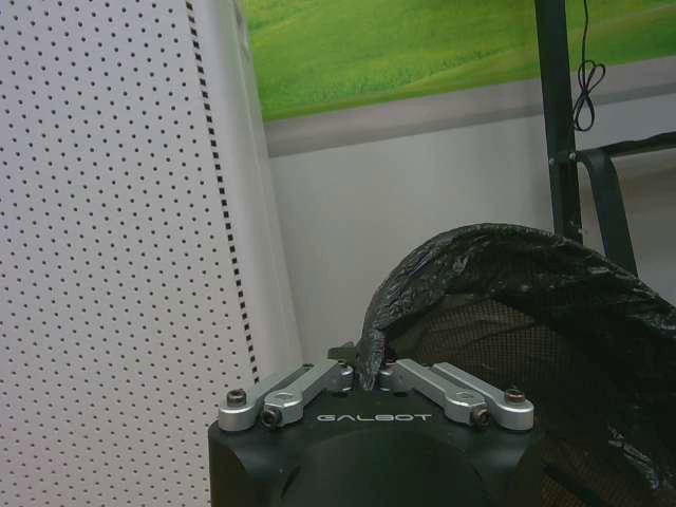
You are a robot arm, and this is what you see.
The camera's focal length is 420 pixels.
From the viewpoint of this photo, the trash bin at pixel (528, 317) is 28.6 centimeters away.
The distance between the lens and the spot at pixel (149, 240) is 49.1 centimeters.
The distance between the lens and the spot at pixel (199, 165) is 48.1 centimeters.
